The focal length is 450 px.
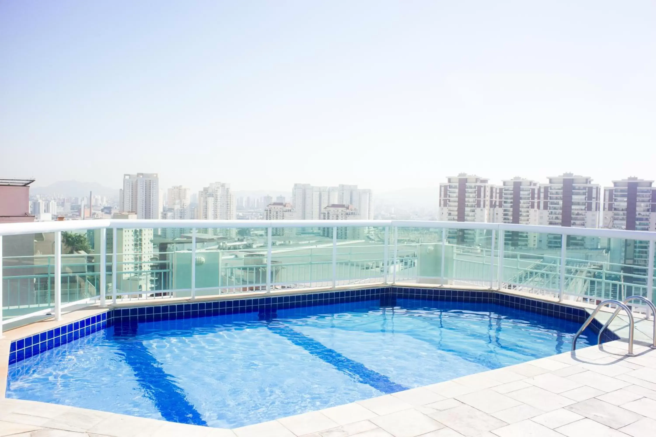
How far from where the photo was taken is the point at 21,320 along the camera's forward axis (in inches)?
197

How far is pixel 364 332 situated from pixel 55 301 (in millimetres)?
3761

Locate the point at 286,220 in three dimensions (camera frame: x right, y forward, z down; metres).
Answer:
(-0.65, 7.08, 0.04)

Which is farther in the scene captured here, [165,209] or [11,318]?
[165,209]

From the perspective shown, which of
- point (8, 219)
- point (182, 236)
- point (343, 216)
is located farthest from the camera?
point (343, 216)

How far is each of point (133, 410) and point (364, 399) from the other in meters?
1.79

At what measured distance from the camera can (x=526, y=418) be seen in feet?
9.02

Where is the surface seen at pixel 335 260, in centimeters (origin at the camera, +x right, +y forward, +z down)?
(13, 770, 73)

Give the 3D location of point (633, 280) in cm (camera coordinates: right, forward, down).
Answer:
(420, 617, 86)

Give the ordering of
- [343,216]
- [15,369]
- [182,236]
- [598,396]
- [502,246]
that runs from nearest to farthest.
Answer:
[598,396] → [15,369] → [182,236] → [502,246] → [343,216]

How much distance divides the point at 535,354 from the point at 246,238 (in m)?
4.19

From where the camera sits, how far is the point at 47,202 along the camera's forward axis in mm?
29438

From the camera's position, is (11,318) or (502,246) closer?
(11,318)

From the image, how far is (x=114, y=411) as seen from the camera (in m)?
3.46

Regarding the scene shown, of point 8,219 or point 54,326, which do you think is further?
point 8,219

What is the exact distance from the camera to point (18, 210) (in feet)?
78.5

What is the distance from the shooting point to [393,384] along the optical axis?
4.11 meters

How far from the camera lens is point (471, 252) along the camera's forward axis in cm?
786

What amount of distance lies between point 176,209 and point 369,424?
158 feet

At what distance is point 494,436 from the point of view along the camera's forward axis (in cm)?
250

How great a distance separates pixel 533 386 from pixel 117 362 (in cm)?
389

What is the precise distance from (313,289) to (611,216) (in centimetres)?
3510

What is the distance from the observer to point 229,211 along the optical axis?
51.1 meters
